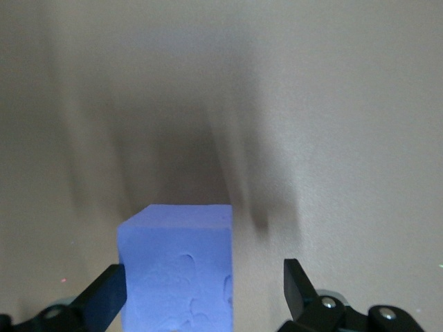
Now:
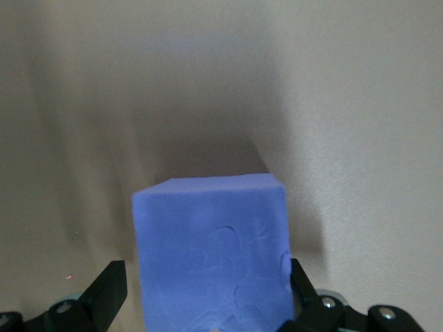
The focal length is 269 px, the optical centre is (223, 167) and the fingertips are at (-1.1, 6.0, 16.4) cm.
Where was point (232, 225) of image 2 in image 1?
[190, 254]
